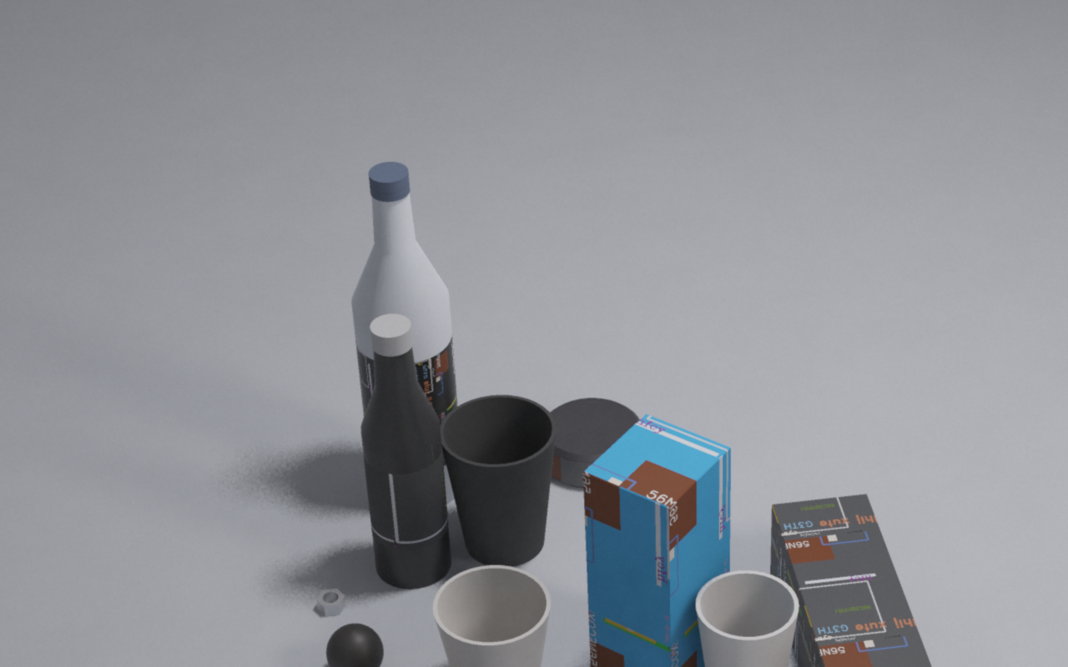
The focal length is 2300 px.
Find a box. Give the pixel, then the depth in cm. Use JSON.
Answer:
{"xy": [654, 543], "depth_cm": 158.2}

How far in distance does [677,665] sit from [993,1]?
1151 mm

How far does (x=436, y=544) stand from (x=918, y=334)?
51.6 centimetres

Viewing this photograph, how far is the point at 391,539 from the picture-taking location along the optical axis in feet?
5.80

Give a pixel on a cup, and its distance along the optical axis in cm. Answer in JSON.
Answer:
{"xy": [503, 491], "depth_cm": 175.1}

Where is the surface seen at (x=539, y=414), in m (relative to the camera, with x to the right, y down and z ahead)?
(0.004, 0.063, 1.794)

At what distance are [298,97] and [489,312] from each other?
458 millimetres

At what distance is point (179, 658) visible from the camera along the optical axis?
5.714 feet

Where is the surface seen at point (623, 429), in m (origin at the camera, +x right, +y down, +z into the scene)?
(0.074, 0.079, 1.889)

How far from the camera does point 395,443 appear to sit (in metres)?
1.71

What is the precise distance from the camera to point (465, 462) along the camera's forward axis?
5.706 ft

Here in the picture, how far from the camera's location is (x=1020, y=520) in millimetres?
1829

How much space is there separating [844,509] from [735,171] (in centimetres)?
61.1

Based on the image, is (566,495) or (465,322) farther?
(465,322)

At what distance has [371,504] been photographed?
5.785ft

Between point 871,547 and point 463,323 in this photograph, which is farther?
point 463,323

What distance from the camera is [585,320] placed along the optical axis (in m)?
2.08

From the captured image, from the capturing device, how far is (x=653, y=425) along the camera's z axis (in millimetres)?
1628

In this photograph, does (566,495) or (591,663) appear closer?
(591,663)
